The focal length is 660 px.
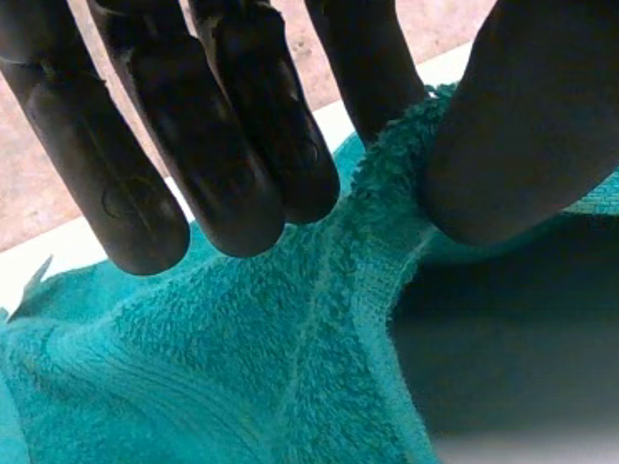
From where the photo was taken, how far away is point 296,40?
76.8 cm

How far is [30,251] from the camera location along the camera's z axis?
0.628 meters

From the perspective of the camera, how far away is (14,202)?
65.8 cm

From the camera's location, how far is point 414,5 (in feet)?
2.737

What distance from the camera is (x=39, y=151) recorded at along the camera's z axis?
0.661 m

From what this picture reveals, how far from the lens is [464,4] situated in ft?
2.857

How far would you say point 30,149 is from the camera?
0.657 metres
